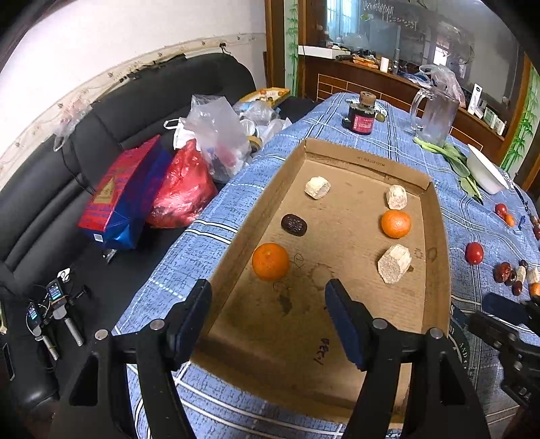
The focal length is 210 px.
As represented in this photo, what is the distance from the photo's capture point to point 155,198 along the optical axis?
55.0 cm

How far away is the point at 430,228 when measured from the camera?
8.03 inches

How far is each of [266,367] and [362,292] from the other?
109 millimetres

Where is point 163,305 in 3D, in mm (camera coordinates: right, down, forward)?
(-95, 70, 160)

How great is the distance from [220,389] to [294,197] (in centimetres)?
22.2

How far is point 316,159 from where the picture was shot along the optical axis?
0.297m

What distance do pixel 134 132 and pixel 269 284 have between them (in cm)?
88.7

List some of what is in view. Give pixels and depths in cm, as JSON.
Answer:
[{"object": "cardboard tray", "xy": [435, 236], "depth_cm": 18.8}]

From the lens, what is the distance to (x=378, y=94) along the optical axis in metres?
0.763

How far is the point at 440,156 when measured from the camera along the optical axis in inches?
13.11

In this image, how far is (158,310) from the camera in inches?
6.18

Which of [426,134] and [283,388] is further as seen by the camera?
[426,134]

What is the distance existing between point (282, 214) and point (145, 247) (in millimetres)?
549

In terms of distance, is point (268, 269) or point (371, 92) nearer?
point (268, 269)

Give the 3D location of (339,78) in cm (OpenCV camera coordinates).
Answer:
(37.5, -79.6, 85.2)

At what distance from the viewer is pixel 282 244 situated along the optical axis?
0.694 ft

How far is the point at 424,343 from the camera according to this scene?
0.057 m

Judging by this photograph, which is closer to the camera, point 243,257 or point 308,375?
point 308,375
